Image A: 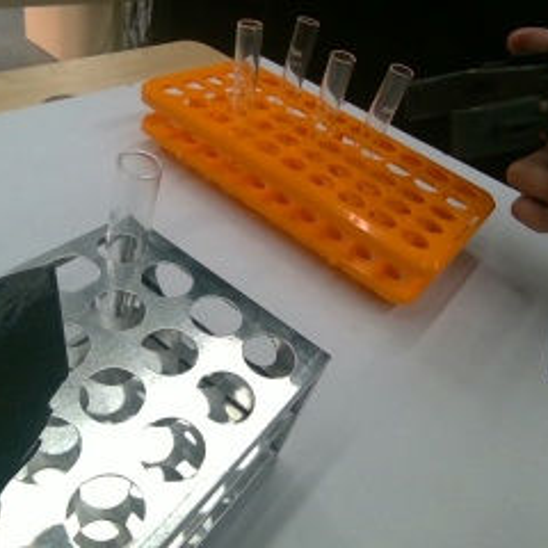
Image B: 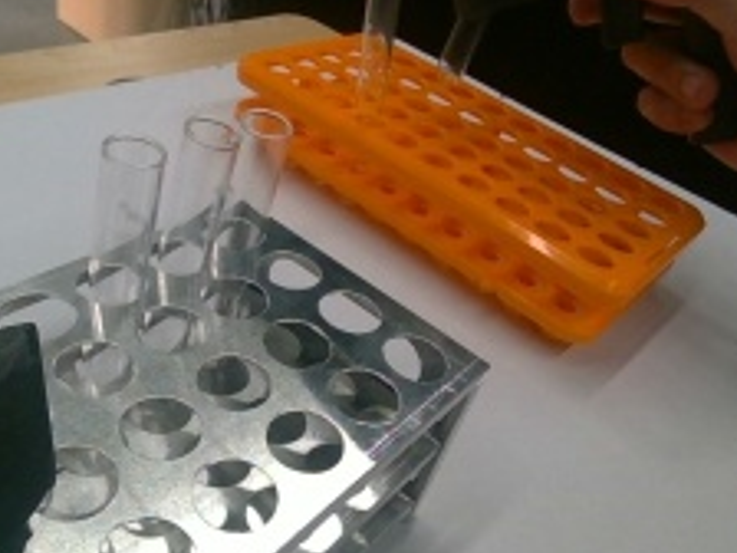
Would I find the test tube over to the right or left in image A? Left
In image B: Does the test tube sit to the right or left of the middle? Left
